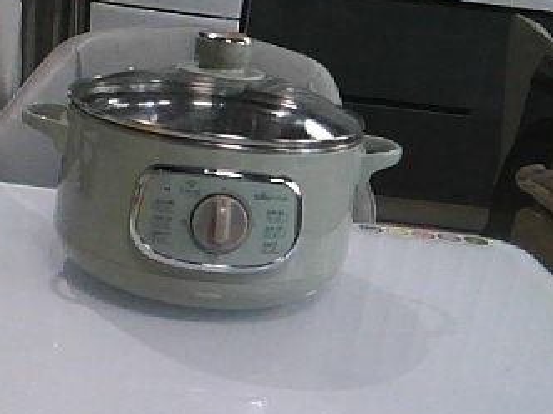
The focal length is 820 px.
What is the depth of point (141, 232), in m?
0.584
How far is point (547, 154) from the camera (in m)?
2.011
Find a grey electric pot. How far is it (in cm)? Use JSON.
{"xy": [208, 189], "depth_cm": 56.4}
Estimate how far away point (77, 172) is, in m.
0.620
